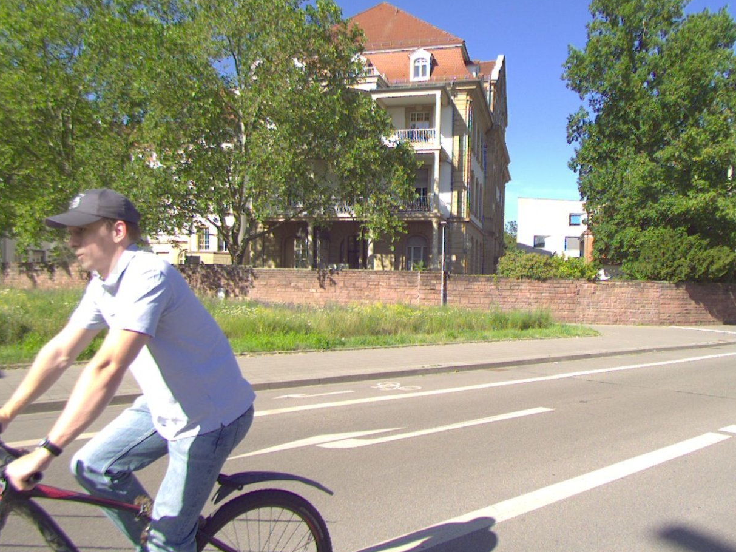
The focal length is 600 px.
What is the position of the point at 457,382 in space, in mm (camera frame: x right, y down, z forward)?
(1621, 1856, 10770)

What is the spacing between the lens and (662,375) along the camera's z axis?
12.0 m

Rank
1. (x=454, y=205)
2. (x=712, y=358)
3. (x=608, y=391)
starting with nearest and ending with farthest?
(x=608, y=391)
(x=712, y=358)
(x=454, y=205)

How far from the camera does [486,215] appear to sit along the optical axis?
5287 cm

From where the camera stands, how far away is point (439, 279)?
2999 cm

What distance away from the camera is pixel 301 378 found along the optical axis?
10.3 meters

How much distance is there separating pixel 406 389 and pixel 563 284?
22033 mm

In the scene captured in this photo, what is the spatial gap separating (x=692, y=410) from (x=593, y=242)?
62.9 meters

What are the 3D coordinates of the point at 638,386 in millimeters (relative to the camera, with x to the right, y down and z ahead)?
(4762, 1884, 10435)

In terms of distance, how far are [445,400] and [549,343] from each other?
9381 mm

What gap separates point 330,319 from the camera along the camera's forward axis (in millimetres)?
16811

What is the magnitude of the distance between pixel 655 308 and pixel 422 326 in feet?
60.4

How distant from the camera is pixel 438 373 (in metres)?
12.0

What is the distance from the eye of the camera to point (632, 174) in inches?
1568

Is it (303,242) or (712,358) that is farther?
(303,242)

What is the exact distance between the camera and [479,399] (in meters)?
9.03

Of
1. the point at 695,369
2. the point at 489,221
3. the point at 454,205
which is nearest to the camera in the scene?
the point at 695,369

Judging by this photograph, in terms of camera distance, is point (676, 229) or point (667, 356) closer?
point (667, 356)

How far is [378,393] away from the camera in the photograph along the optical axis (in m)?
9.44

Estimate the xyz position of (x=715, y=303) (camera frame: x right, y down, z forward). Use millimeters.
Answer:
(19431, 1481, 33081)

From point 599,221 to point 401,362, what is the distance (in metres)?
47.3

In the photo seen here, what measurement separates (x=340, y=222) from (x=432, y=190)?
7.23 meters
